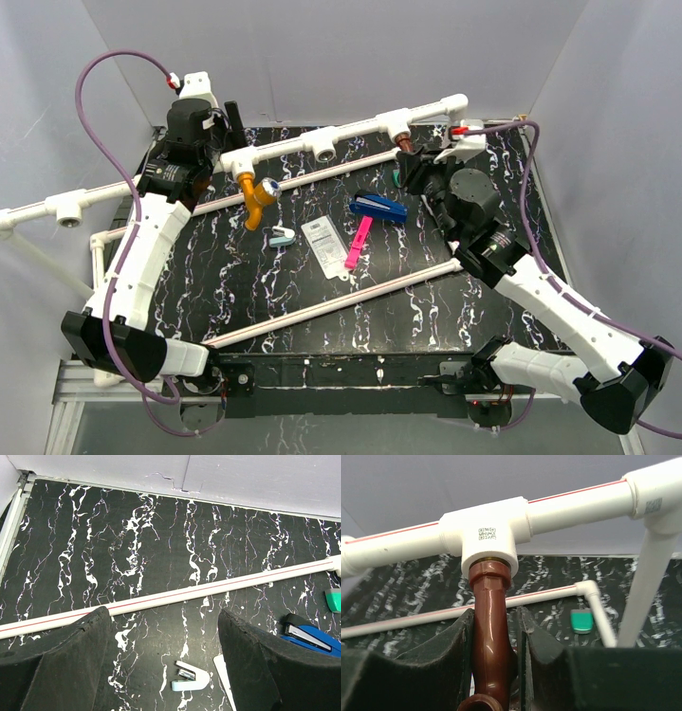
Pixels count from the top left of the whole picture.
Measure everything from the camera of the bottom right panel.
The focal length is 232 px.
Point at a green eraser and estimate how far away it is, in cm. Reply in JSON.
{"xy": [582, 621], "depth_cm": 50.0}
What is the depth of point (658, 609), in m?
0.503
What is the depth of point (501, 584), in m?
0.142
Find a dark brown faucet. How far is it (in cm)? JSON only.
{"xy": [490, 593], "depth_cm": 13.4}
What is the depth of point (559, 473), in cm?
51.9
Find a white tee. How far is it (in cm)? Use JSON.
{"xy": [487, 535], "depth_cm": 14.8}
